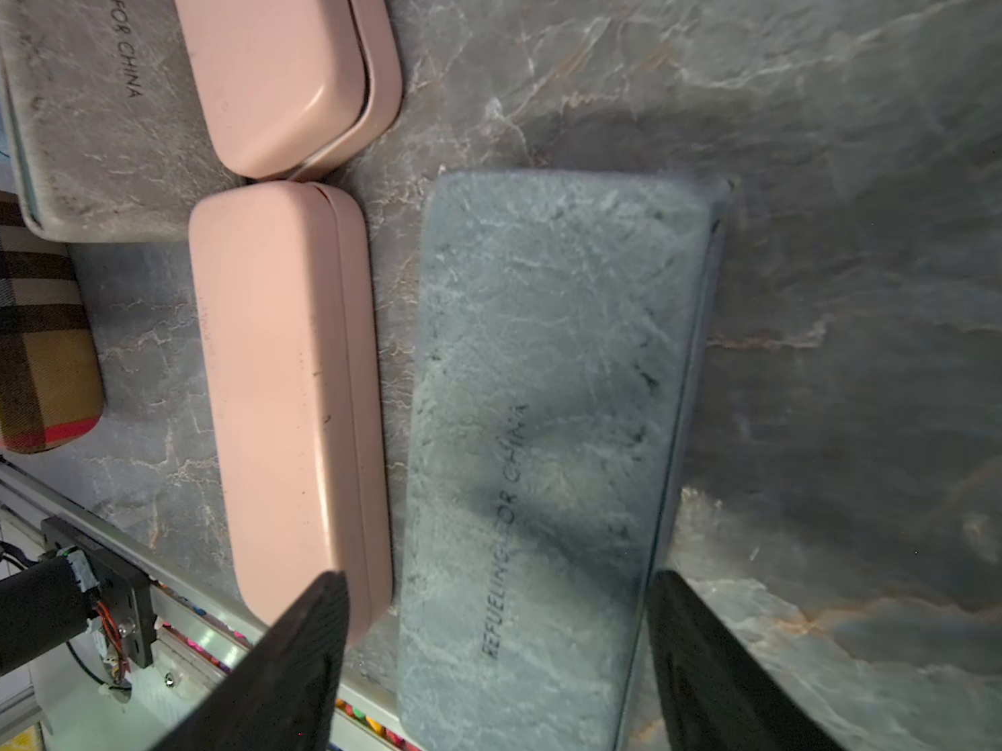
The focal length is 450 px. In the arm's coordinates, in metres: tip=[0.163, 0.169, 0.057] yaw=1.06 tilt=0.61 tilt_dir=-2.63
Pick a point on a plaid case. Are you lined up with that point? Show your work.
Plaid case: pixel (3, 275)
Spot straight below the gripper: (526, 563)
Gap right in the image ≈ -0.352 m
Gap up in the image ≈ 0.058 m
Image right, in the arm's axes = (cos(yaw), sin(yaw)) = (cos(1.06), sin(1.06)) = (0.489, 0.872)
Image up, in the arm's axes = (-sin(yaw), cos(yaw)) = (-0.872, 0.489)
Move = gap right × image right + gap up × image up = -0.352 × (0.489, 0.872) + 0.058 × (-0.872, 0.489) = (-0.223, -0.279) m
Target = tip + move = (0.163, 0.169) + (-0.223, -0.279) = (-0.060, -0.110) m
Distance to move = √((-0.223)² + (-0.279)²) = 0.357 m
Lined up (within 0.02 m)? 0.357 ≥ 0.02, so no
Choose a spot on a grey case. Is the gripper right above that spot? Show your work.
Grey case: pixel (568, 263)
Spot straight below the gripper: (526, 563)
Gap right in the image ≈ 0.008 m
Gap up in the image ≈ 0.065 m
Image right, in the arm's axes = (cos(yaw), sin(yaw)) = (cos(1.06), sin(1.06)) = (0.489, 0.872)
Image up, in the arm's axes = (-sin(yaw), cos(yaw)) = (-0.872, 0.489)
Move = gap right × image right + gap up × image up = 0.008 × (0.489, 0.872) + 0.065 × (-0.872, 0.489) = (-0.053, 0.039) m
Target = tip + move = (0.163, 0.169) + (-0.053, 0.039) = (0.110, 0.208) m
Distance to move = √((-0.053)² + 0.039²) = 0.066 m
Lined up (within 0.02 m)? 0.066 ≥ 0.02, so no
